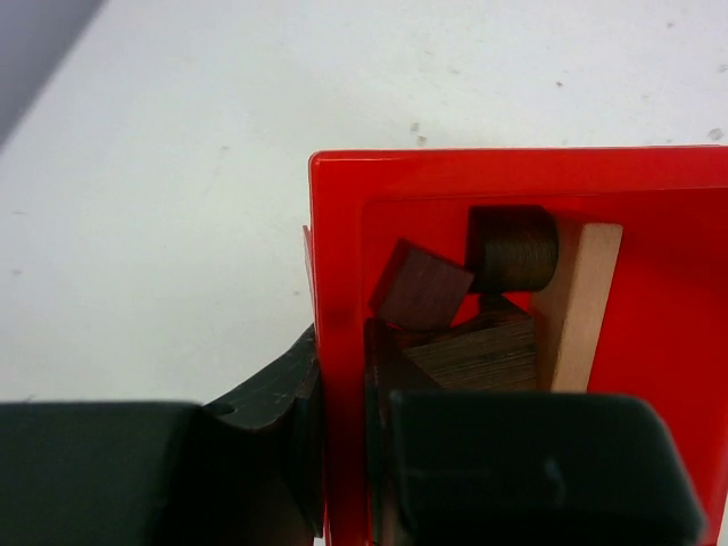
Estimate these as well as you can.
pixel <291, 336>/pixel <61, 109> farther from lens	pixel <61, 109>
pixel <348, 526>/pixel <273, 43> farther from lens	pixel <273, 43>
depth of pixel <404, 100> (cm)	31
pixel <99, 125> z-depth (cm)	35
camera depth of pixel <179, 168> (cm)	33
